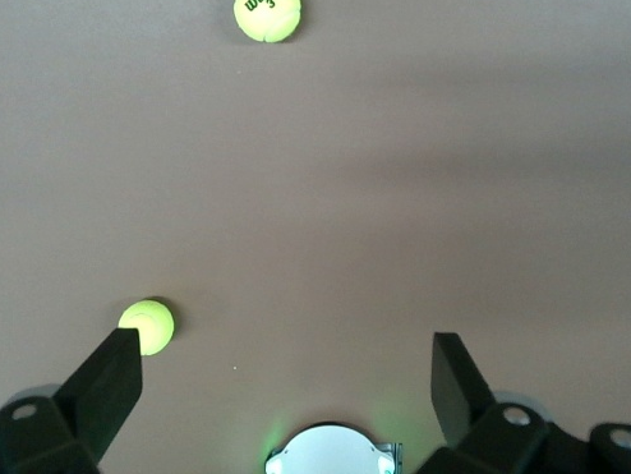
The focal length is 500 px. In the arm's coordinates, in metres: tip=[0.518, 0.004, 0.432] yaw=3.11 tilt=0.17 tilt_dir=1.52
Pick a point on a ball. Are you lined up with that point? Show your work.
Ball: at (267, 0)
Going straight down, the gripper lands at: (310, 132)
Offset right in the image ≈ -0.038 m
Offset up in the image ≈ 0.144 m
Image right, in the arm's axes = (cos(yaw), sin(yaw)) = (cos(3.11), sin(3.11)) = (-1.000, 0.032)
Image up, in the arm's axes = (-sin(yaw), cos(yaw)) = (-0.032, -1.000)
Move = offset right × image right + offset up × image up = -0.038 × (-1.000, 0.032) + 0.144 × (-0.032, -1.000) = (0.033, -0.145) m
Target = tip + move = (0.518, 0.004) + (0.033, -0.145) = (0.551, -0.141) m
Distance to move = √(0.033² + (-0.145)²) = 0.149 m
Lined up (within 0.02 m)? 0.149 ≥ 0.02, so no
